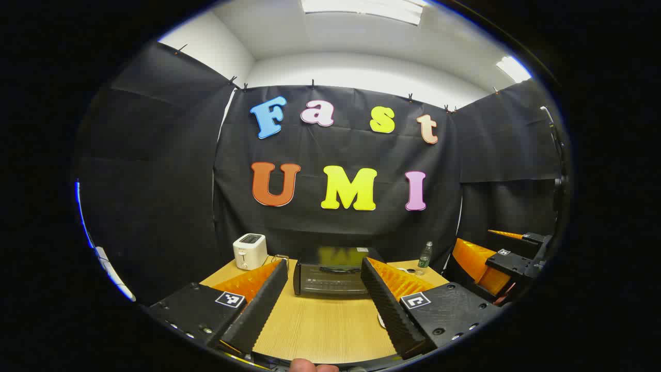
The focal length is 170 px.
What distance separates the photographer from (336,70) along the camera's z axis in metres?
1.017

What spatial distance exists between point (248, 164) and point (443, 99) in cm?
172.7

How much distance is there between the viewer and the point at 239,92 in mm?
925

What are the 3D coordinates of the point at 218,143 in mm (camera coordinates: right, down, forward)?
(-725, -349, 864)

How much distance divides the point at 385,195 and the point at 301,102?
883 mm

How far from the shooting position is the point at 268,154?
3.082ft

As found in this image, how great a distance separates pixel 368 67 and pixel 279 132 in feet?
3.489

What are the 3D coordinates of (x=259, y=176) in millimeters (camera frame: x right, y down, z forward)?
(-418, -91, 923)

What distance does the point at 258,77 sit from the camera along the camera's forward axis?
0.986m

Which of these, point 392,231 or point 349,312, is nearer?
point 349,312

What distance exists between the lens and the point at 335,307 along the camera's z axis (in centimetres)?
42.0

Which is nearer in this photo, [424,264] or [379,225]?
[424,264]

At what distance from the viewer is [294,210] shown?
0.918m

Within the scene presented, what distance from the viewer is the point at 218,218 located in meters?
0.866

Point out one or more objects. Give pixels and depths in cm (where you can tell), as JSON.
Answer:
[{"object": "white toaster", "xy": [250, 251], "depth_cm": 59.7}, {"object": "table", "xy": [320, 325]}, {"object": "clear bottle", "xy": [424, 257]}, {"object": "black electric oven", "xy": [330, 278], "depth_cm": 46.0}]

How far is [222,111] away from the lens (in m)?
0.838

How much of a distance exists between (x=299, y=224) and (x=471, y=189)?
113.2 centimetres

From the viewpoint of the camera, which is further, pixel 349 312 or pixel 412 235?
pixel 412 235
